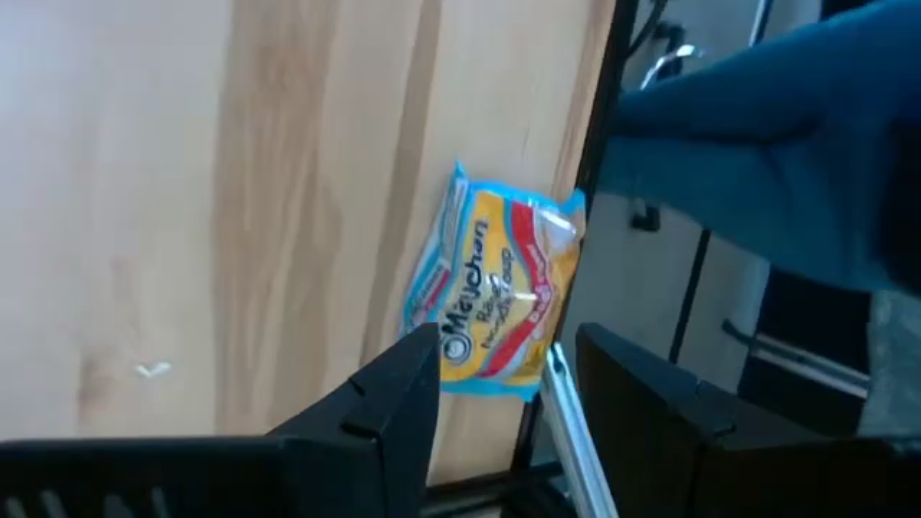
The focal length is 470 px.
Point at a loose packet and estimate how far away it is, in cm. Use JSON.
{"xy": [507, 387], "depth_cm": 31.5}
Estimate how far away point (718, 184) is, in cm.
74.9
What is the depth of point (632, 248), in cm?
161.2
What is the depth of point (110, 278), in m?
0.203
